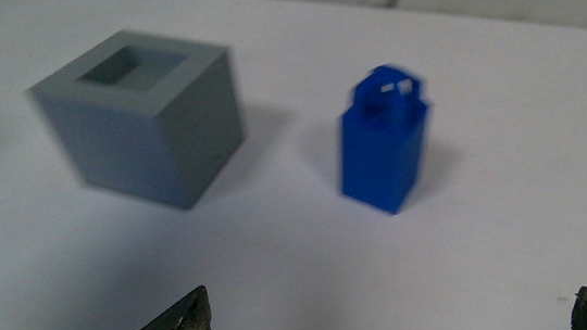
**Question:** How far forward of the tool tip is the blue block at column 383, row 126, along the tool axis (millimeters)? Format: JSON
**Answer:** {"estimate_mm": 175}

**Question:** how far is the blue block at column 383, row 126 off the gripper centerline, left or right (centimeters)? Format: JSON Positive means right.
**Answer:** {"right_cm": 1.3}

